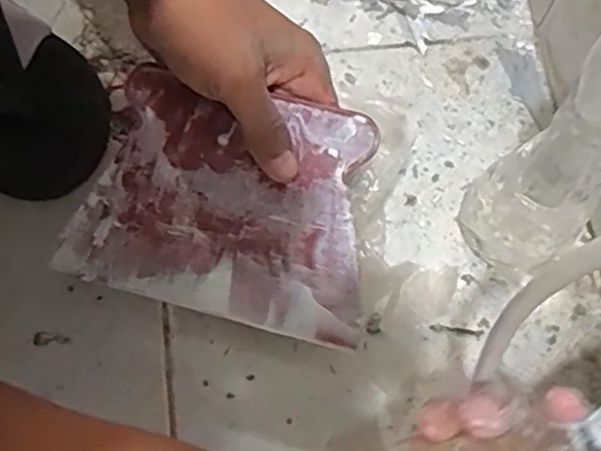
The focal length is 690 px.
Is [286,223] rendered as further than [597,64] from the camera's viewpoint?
Yes

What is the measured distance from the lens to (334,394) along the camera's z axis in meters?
0.42

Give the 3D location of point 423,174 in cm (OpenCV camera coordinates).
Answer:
(8.3, -3.5, 47.2)

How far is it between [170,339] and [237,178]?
4.75 inches

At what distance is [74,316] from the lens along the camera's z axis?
1.398ft

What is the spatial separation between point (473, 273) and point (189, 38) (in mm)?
238

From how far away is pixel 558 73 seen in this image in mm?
488

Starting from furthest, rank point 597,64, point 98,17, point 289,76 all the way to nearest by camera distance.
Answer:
point 98,17 > point 289,76 > point 597,64

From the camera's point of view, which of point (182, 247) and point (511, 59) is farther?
point (511, 59)

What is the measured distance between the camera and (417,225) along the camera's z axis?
45.8cm

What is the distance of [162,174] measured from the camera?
37.0 cm

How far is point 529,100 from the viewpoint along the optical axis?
1.618 feet

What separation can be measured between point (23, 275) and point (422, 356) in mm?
258

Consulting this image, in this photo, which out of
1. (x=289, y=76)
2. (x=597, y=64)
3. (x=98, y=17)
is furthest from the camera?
(x=98, y=17)

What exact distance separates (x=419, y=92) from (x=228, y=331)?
0.22 m

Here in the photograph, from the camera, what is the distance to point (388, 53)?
0.50 meters

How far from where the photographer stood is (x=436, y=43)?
0.51 meters

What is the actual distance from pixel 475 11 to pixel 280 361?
0.964 ft

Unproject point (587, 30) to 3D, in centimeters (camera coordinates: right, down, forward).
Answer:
(18.0, -12.2, 43.8)

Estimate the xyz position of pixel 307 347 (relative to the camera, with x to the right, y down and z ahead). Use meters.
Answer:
(0.004, 0.076, 0.428)

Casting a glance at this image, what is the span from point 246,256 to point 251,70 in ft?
0.33

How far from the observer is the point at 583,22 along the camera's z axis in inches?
17.33

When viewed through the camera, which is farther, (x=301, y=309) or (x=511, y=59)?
(x=511, y=59)
